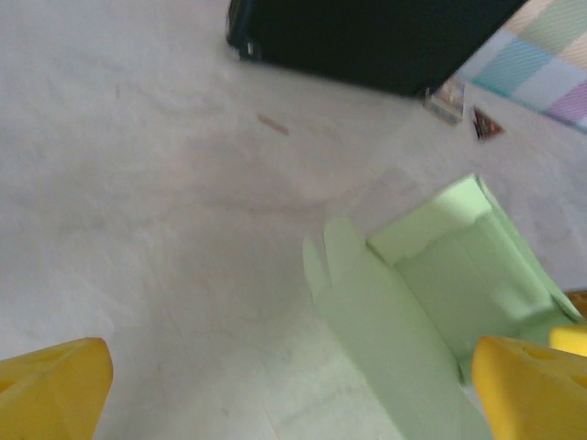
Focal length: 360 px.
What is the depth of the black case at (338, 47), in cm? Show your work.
Actual size: about 29.0 cm
Edges: (234, 47), (477, 47)
Size in pixels = 477 - 234 = 243 px
Distance from the camera = focal length * actual size / size in pixels = 360 * 29.0 / 243 = 43.0 cm
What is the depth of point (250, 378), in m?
0.289
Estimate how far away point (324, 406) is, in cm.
30.0
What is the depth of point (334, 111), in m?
0.454
